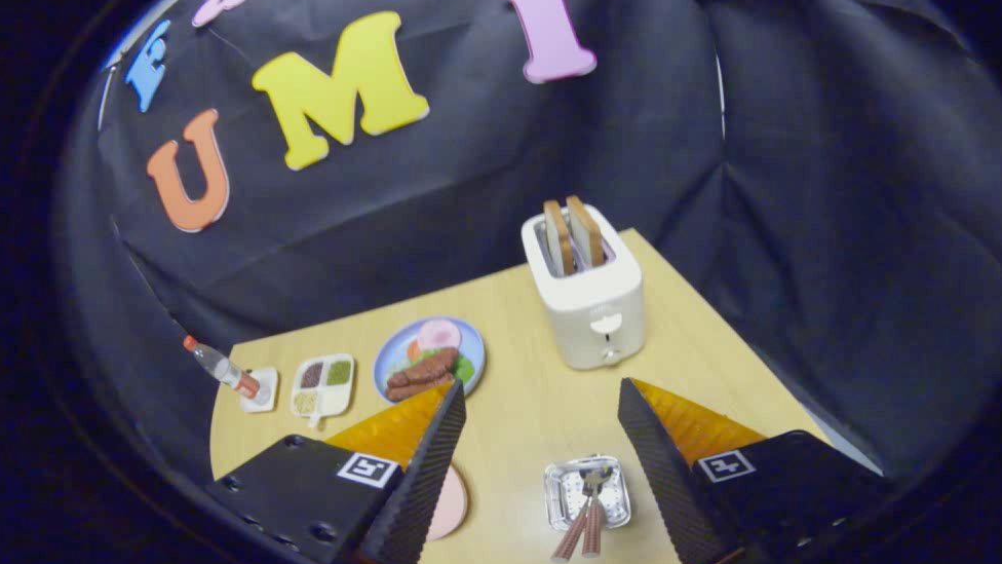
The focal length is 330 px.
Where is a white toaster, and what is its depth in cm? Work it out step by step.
Pixel: (592, 298)
Edge pixels: (542, 301), (639, 266)
Apparent span = √((639 − 542)² + (301 − 266)²) = 103 px
Physical span ≈ 11.6 cm
Depth = focal length × physical span ÷ apparent span = 330 × 11.6 ÷ 103 = 37.2 cm
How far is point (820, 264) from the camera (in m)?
0.566
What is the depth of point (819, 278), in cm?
57.9
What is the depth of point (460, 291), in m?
0.640
